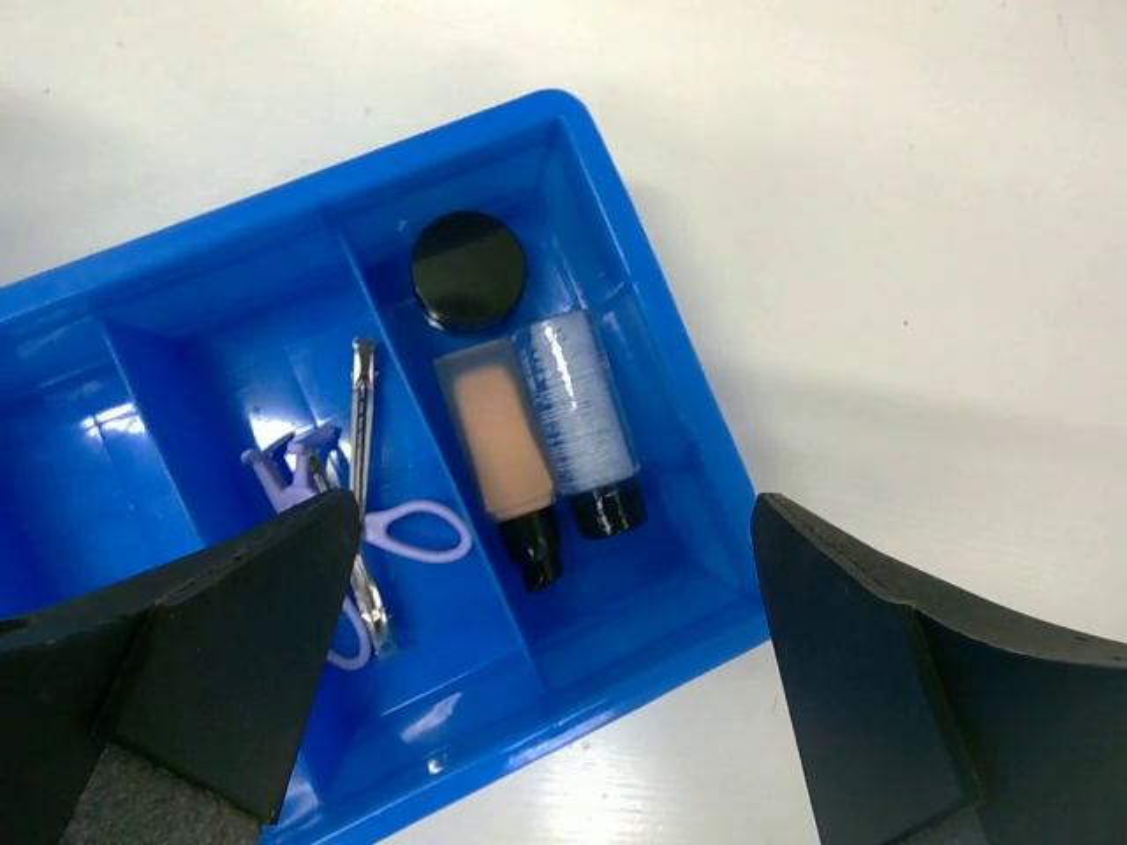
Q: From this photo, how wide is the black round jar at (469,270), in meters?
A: ~0.043 meters
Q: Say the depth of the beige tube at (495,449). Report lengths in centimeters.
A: ~26.9 centimeters
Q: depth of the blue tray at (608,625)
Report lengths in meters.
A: ~0.284 meters
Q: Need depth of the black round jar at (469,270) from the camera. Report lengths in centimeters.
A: ~26.7 centimeters
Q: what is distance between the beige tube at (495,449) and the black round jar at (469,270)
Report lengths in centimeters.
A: ~7.0 centimeters
